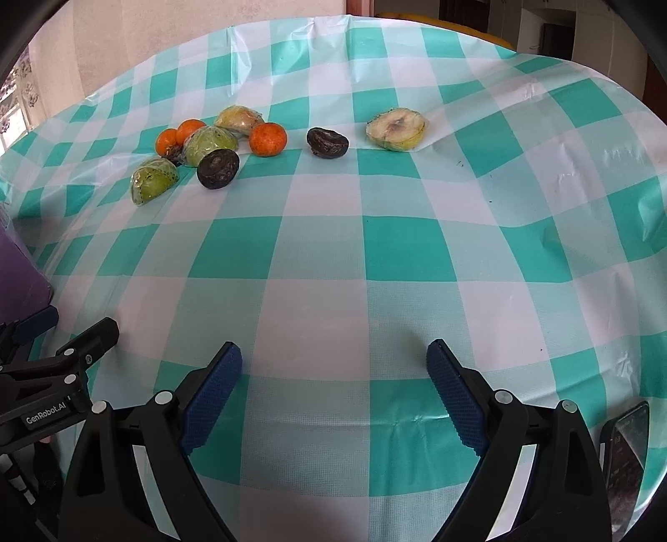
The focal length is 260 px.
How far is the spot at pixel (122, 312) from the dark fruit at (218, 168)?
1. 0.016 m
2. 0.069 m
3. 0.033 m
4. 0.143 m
4
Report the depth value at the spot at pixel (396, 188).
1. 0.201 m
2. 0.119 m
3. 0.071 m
1
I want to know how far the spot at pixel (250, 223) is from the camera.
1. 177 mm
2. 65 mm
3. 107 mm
1
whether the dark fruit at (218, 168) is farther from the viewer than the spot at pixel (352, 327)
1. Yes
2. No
1
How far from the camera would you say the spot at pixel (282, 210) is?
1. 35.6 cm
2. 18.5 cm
2
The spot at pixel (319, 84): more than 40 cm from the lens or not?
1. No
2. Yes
1
